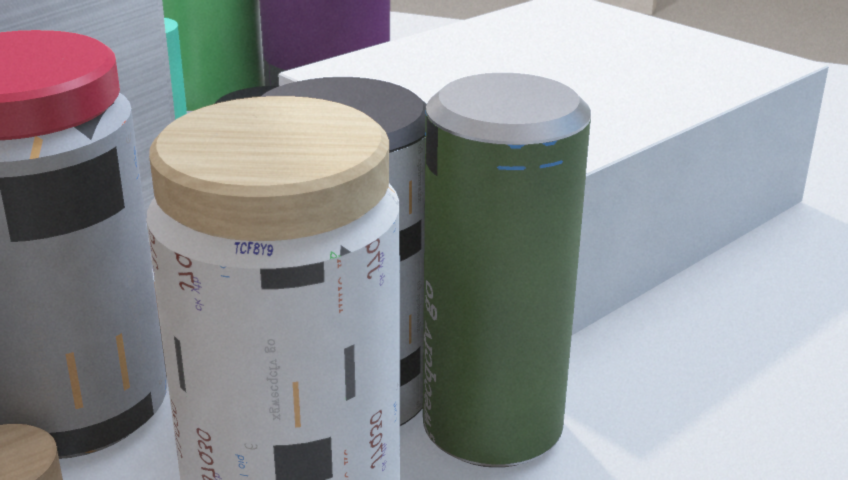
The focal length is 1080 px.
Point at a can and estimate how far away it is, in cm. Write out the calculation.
Location: (501, 263)
Endpoints: (493, 467), (510, 73)
Span in the image = √((510 − 493)² + (467 − 73)²) = 394 px
Physical span ≈ 13.8 cm
Distance = focal length × physical span / span in the image = 1080 × 13.8 / 394 = 37.8 cm
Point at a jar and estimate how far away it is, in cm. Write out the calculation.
Location: (278, 290)
Endpoints: (156, 289), (398, 287)
Span in the image = √((398 − 156)² + (289 − 287)²) = 242 px
Physical span ≈ 6.3 cm
Distance = focal length × physical span / span in the image = 1080 × 6.3 / 242 = 28.1 cm
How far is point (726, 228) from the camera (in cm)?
52.9
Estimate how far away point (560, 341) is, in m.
0.371
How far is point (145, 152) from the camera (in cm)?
48.7
